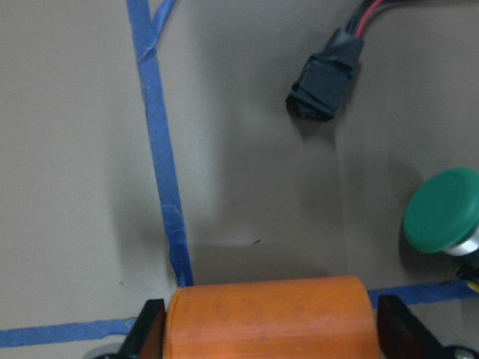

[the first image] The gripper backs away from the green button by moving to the left.
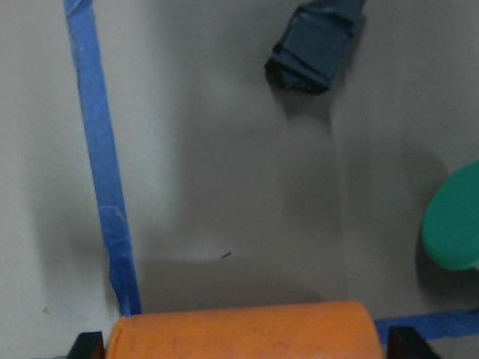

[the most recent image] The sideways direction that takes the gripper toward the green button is right.
